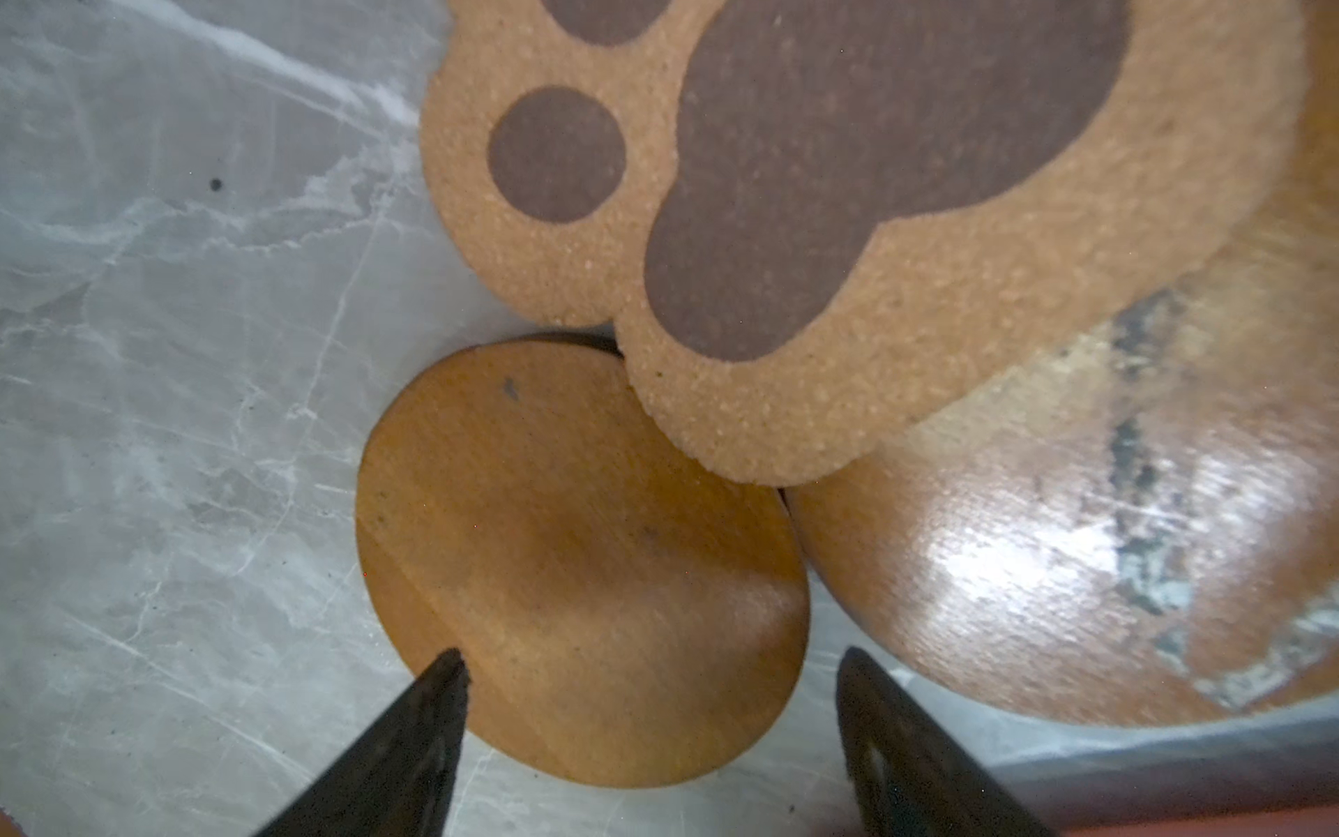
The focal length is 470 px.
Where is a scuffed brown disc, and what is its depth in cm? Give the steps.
Pixel: (555, 547)
Edges: (388, 411), (764, 731)
Apparent size = sqrt((764 - 388)^2 + (731 - 411)^2) = 494 px
Real size ≈ 10.9 cm
Depth = focal length * real size / apparent size = 470 * 10.9 / 494 = 10.4 cm
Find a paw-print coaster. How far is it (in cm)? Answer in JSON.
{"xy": [848, 199], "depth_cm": 6.9}
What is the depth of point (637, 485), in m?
0.097
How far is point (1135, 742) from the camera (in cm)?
10.1
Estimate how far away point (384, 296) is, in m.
0.109
